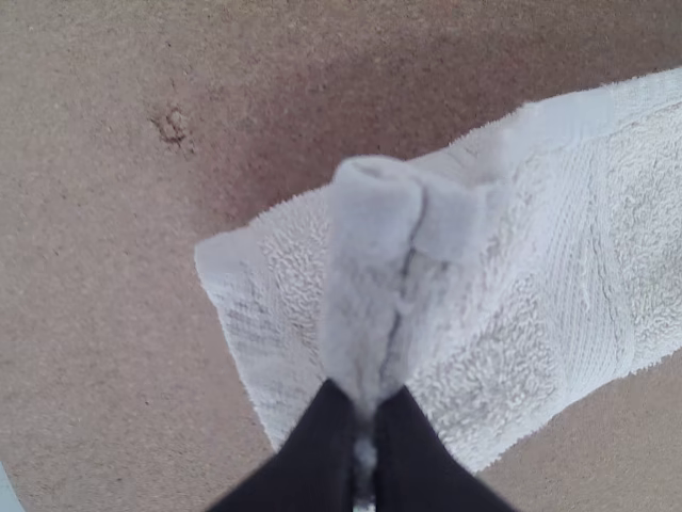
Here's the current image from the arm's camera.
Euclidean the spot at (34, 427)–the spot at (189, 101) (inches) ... 5.7
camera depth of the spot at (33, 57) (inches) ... 7.0
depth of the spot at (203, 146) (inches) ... 7.6
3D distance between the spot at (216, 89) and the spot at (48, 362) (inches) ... 4.8
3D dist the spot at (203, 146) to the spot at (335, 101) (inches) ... 1.9
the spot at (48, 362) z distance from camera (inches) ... 7.6
